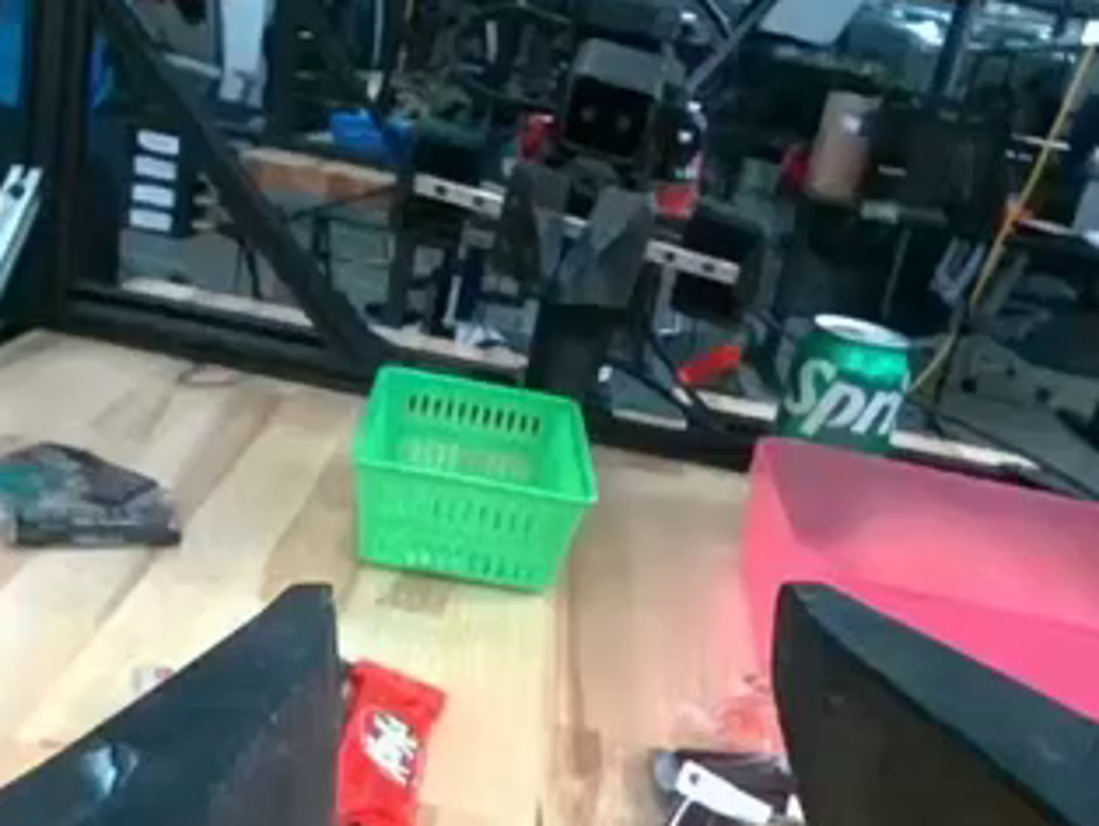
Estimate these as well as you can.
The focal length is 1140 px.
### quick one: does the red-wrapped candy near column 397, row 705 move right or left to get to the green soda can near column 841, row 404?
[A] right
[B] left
[A]

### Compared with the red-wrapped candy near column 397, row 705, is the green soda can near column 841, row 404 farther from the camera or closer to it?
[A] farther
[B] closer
[A]

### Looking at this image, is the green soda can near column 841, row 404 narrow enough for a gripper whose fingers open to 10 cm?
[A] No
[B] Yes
[B]

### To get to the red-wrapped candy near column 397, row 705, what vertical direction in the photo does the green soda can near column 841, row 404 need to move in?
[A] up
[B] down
[B]

